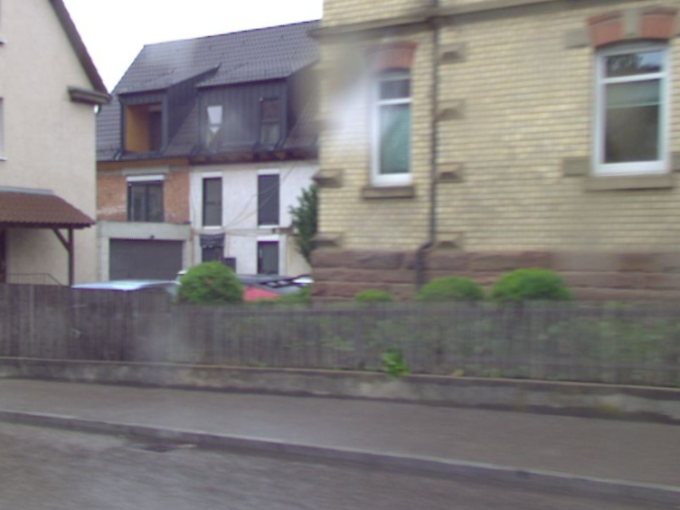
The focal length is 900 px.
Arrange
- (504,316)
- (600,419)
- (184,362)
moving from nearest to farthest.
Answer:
(600,419) < (504,316) < (184,362)

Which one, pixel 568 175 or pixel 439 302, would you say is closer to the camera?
pixel 439 302

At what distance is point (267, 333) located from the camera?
37.3 ft

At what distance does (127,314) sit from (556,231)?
18.9 ft

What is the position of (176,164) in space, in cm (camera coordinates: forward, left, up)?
(3687, 675, 363)

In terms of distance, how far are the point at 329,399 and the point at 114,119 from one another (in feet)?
107

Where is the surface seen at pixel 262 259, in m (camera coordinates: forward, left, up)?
(35.28, 3.09, -0.19)

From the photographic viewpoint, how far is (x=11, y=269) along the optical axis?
23074mm

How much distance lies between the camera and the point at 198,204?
36.4 m

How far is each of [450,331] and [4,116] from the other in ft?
55.5

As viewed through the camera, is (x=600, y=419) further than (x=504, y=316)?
No

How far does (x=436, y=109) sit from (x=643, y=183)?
267 cm

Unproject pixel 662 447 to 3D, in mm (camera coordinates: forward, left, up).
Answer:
(8250, -2835, -1664)

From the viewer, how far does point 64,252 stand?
24.8 metres

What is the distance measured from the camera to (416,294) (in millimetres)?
11711

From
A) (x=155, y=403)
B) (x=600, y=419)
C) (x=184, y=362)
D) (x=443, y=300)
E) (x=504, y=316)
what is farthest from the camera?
(x=184, y=362)

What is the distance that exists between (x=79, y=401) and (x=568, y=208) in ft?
21.5

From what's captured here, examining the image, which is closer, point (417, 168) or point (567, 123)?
point (567, 123)

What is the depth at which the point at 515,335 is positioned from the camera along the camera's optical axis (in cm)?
926

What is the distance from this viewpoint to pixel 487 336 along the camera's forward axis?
32.0 feet

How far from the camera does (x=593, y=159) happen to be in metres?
11.0

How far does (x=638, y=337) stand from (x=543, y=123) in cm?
349

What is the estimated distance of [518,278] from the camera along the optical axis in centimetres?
973
